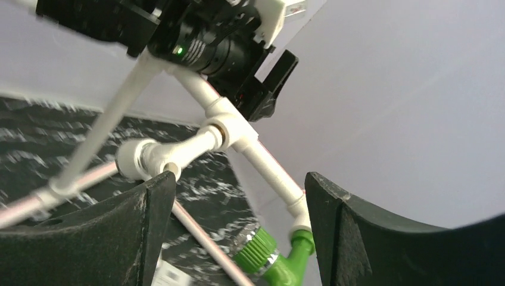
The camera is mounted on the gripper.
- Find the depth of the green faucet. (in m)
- 0.217 meters
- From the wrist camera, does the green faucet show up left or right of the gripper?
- right
